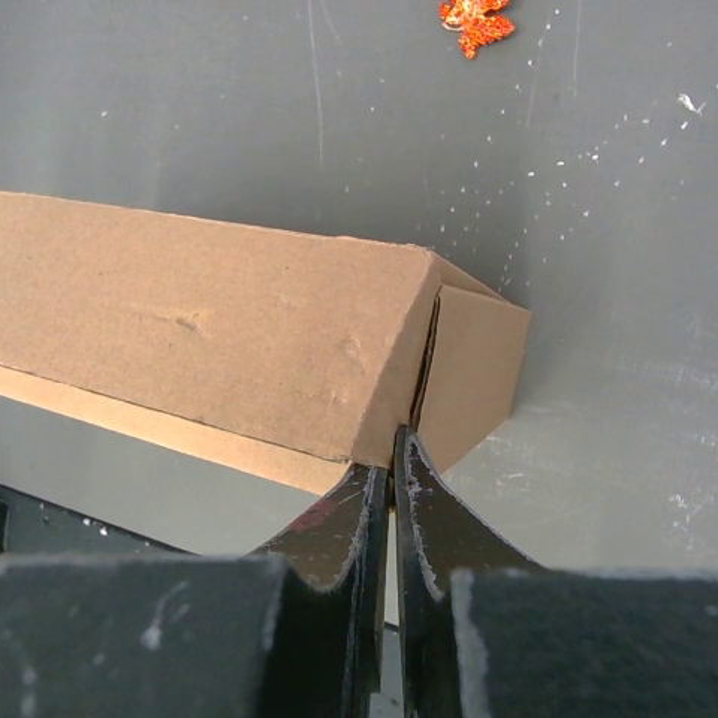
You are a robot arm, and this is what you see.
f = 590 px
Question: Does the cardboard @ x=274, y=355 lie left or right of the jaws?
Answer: Left, judging by the image.

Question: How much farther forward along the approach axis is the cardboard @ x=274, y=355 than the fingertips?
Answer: 2.2 cm along the approach axis.

